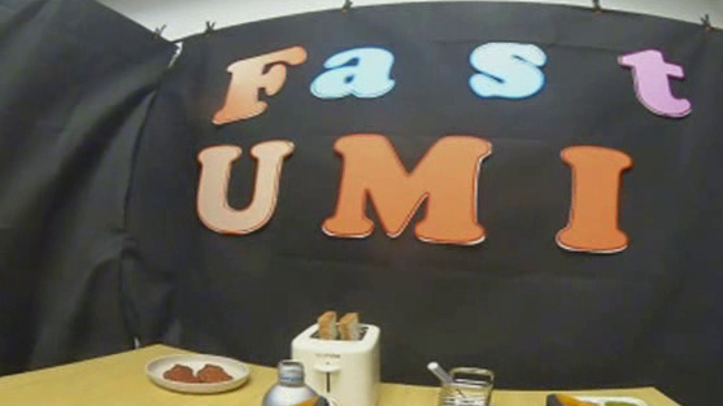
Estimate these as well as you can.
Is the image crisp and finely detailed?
No, it is rather soft and low in resolution, with fine details blurred.

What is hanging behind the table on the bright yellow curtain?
The curtain is black, not yellow, and large colourful letters are on it.

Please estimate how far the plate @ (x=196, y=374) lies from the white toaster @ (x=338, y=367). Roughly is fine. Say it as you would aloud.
Thirty-seven centimetres

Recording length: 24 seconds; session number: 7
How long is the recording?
24 seconds

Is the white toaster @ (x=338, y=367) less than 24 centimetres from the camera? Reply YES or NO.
NO

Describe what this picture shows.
A table holds a white toaster with bread in it, a plate of brownish-red food, a silvery bottle and a glass container, in front of a black cloth with big letters reading "Fast UMI".

